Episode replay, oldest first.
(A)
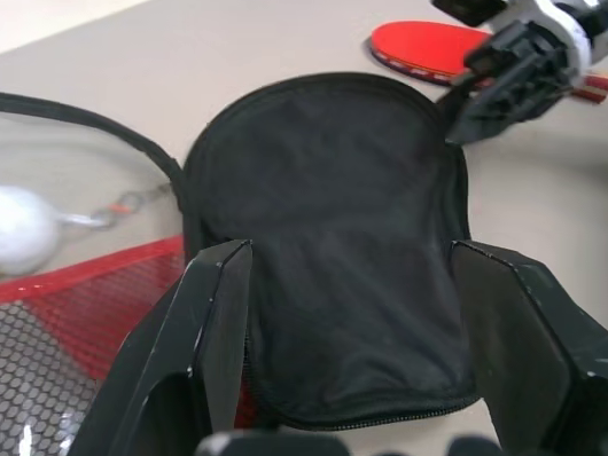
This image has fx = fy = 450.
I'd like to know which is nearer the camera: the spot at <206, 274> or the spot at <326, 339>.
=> the spot at <206, 274>
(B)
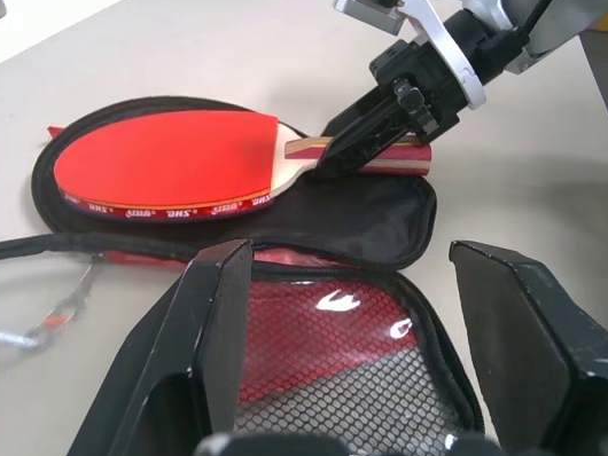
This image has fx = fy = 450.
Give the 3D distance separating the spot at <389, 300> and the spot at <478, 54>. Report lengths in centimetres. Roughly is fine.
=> approximately 15 centimeters
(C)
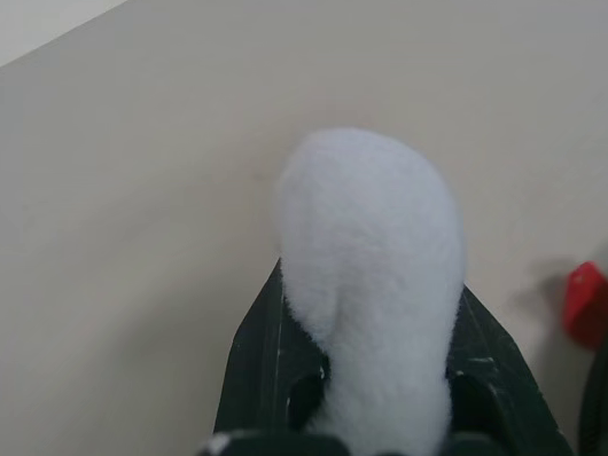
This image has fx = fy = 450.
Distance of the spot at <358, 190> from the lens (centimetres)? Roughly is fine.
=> approximately 6 centimeters
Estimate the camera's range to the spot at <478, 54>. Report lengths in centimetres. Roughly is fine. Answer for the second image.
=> approximately 25 centimeters
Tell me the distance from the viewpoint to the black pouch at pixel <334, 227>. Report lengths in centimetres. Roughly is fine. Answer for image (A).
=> approximately 26 centimeters
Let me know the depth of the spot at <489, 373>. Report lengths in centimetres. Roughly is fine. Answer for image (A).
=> approximately 8 centimeters
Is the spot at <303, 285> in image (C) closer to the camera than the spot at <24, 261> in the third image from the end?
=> yes
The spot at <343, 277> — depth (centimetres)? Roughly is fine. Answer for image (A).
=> approximately 24 centimeters
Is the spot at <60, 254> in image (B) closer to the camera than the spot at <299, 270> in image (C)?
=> no
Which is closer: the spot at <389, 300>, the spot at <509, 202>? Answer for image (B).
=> the spot at <389, 300>
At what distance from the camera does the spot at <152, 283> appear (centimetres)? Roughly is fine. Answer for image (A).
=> approximately 23 centimeters
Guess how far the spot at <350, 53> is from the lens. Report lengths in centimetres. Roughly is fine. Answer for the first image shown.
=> approximately 47 centimeters
